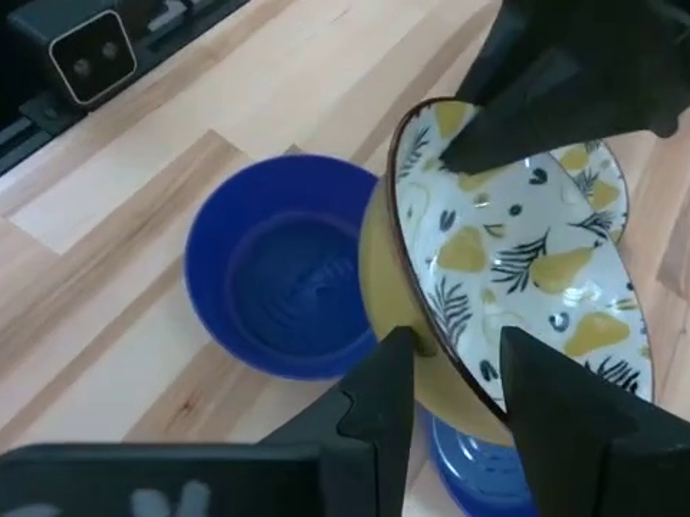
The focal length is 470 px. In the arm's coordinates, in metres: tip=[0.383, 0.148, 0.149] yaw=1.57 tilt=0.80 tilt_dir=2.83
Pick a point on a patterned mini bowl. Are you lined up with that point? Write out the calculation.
Patterned mini bowl: pixel (488, 253)
Going straight down, the gripper lands at: (456, 340)
Gap right in the picture ≈ 0.037 m
Gap up in the picture ≈ 0.049 m
Picture right, in the arm's axes = (cos(yaw), sin(yaw)) = (cos(1.57), sin(1.57)) = (0.001, 1.000)
Picture up, in the arm's axes = (-sin(yaw), cos(yaw)) = (-1.000, 0.001)
Move = gap right × picture right + gap up × picture up = 0.037 × (0.001, 1.000) + 0.049 × (-1.000, 0.001) = (-0.049, 0.037) m
New position = tip + move = (0.383, 0.148) + (-0.049, 0.037) = (0.334, 0.185) m
Distance to move = √((-0.049)² + 0.037²) = 0.061 m
Lined up (within 0.02 m)? 0.061 ≥ 0.02, so no
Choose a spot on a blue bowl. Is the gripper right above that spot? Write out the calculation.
Blue bowl: pixel (273, 234)
Going straight down, the gripper lands at: (456, 340)
Gap right in the picture ≈ -0.046 m
Gap up in the picture ≈ 0.092 m
Picture right, in the arm's axes = (cos(yaw), sin(yaw)) = (cos(1.57), sin(1.57)) = (0.001, 1.000)
Picture up, in the arm's axes = (-sin(yaw), cos(yaw)) = (-1.000, 0.001)
Move = gap right × picture right + gap up × picture up = -0.046 × (0.001, 1.000) + 0.092 × (-1.000, 0.001) = (-0.092, -0.046) m
New position = tip + move = (0.383, 0.148) + (-0.092, -0.046) = (0.291, 0.102) m
Distance to move = √((-0.092)² + (-0.046)²) = 0.103 m
Lined up (within 0.02 m)? 0.103 ≥ 0.02, so no
